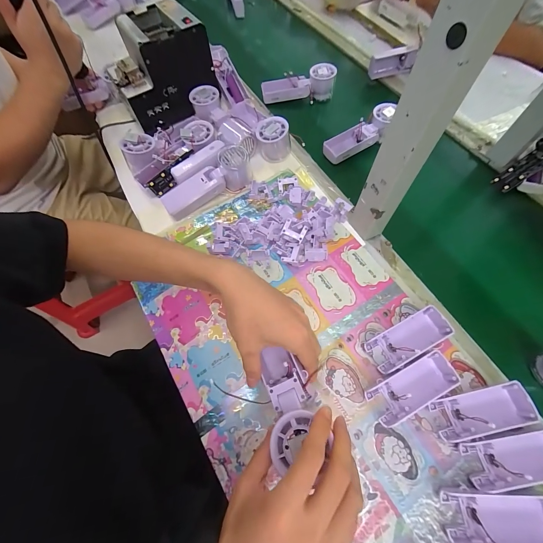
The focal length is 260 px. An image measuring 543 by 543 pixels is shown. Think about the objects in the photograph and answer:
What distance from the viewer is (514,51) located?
66.6 cm

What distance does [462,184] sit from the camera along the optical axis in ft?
1.83

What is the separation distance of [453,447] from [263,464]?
23.2 cm

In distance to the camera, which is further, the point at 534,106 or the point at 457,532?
the point at 534,106

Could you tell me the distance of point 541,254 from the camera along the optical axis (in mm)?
496

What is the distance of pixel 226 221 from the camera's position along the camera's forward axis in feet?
1.46

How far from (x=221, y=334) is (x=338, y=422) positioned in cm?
19.0

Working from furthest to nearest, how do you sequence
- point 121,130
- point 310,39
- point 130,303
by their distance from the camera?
point 130,303
point 310,39
point 121,130

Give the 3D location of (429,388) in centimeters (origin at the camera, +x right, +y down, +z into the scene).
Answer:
(19.9, 14.7, 32.9)

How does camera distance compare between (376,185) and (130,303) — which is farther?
(130,303)

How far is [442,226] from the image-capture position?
601 millimetres

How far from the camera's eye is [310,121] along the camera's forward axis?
63.3 centimetres

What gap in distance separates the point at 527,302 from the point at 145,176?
753 millimetres

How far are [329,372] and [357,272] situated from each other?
151mm

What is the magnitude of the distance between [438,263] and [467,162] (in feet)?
0.72

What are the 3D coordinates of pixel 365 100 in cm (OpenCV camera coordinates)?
(24.3, -44.1, 67.4)

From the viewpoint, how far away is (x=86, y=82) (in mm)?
562

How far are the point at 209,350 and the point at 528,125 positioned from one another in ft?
2.09

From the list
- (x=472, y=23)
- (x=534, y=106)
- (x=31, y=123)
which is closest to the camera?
(x=472, y=23)

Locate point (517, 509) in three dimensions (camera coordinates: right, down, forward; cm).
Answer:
(26.0, 25.2, 27.6)

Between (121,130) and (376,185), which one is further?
(121,130)

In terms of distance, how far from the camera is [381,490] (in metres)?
0.29

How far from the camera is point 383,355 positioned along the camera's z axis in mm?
349
